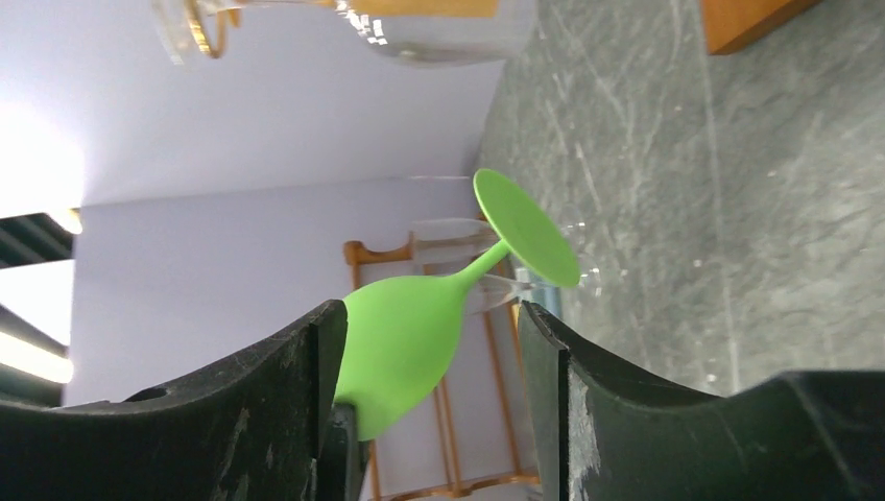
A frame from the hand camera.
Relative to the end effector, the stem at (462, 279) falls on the right.
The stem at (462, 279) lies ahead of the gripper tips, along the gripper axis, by 7 centimeters.
